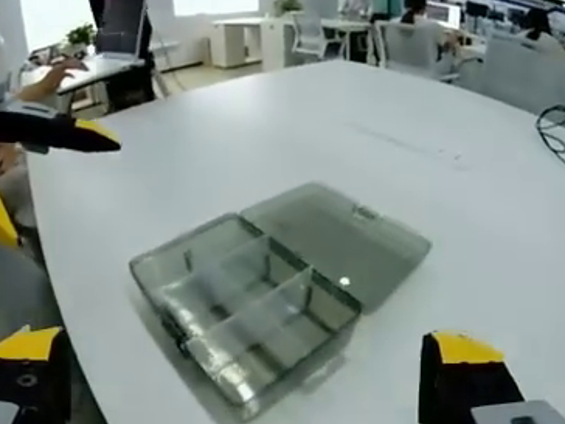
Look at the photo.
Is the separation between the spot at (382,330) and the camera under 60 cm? yes
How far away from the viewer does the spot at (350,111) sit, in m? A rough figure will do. 0.71 m
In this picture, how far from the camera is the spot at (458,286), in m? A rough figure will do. 0.29 m
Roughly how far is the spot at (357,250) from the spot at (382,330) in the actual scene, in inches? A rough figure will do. 3 in
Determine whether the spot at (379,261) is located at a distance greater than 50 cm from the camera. no
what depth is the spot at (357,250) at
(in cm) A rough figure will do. 30 cm
